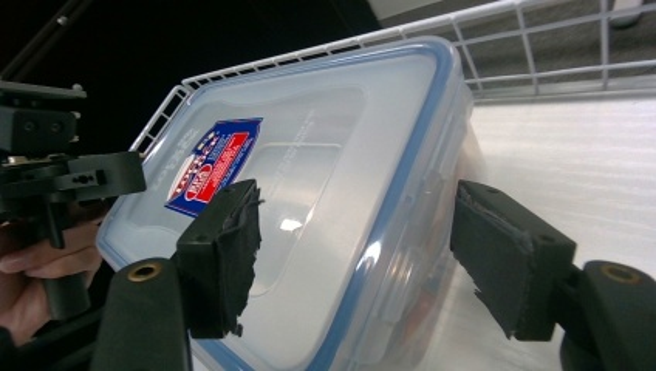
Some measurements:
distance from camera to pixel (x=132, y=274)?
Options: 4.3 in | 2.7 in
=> 2.7 in
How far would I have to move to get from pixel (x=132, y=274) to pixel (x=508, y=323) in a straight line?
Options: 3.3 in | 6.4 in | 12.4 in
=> 3.3 in
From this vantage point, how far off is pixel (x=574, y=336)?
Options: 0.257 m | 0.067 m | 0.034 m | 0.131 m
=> 0.067 m
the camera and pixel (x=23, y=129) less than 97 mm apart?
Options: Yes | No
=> No
